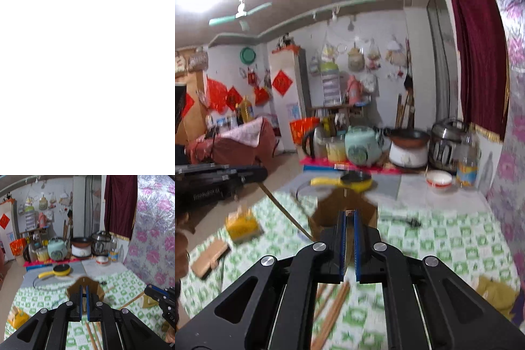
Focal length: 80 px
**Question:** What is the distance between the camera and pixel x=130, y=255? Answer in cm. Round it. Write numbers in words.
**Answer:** Seventy-three centimetres.

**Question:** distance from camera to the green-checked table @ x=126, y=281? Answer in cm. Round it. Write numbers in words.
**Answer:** Fifty-seven centimetres.

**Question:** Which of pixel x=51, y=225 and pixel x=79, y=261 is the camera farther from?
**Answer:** Pixel x=51, y=225.

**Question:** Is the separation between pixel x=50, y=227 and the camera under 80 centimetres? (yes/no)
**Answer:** No.

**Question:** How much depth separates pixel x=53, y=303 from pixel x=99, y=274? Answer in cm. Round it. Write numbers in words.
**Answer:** Twenty-seven centimetres.

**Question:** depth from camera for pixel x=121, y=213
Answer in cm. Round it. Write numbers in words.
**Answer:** Seventy-three centimetres.

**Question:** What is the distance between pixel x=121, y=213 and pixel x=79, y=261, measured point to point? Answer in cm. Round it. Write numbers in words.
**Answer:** Seventy-one centimetres.

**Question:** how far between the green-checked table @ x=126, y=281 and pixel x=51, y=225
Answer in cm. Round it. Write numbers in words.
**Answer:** Two hundred twenty-five centimetres.

